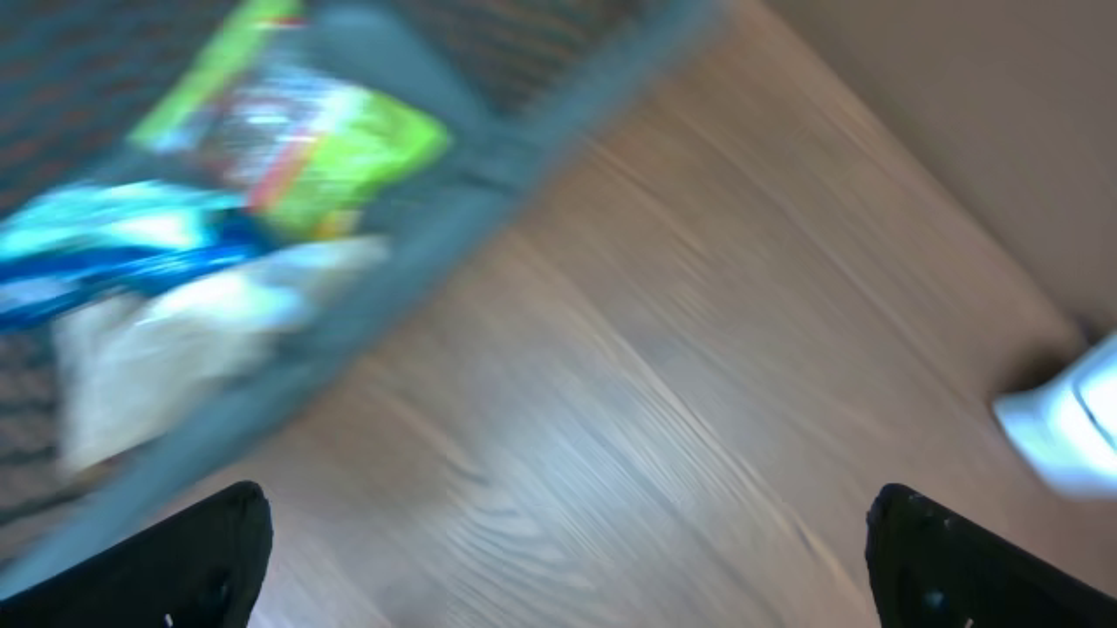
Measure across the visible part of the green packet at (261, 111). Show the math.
Actual span ≈ 17.1 cm
Endpoints: (198, 59), (366, 200)
Span in the image = sqrt((366 - 198)^2 + (200 - 59)^2) = 219 px
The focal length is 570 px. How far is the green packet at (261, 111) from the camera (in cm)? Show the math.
Depth = focal length * actual span / span in the image = 570 * 17.1 / 219 = 44.5 cm
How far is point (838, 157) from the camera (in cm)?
57.5
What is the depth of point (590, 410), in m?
0.475
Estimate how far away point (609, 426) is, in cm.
47.6
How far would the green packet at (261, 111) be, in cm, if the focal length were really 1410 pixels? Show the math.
Depth = focal length * actual span / span in the image = 1410 * 17.1 / 219 = 110.1 cm
